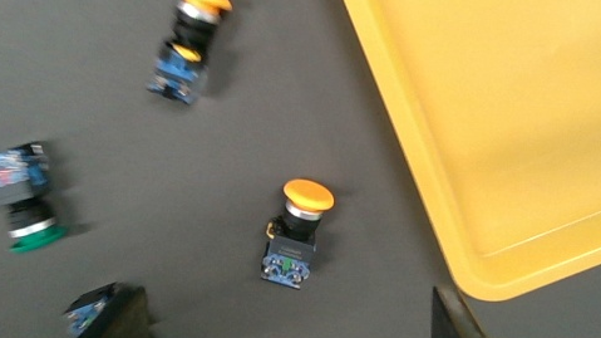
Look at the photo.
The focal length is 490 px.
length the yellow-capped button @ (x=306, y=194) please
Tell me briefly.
3.8 cm, roughly.

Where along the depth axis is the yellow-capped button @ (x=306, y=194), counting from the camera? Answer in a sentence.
It's about 36.5 cm away.

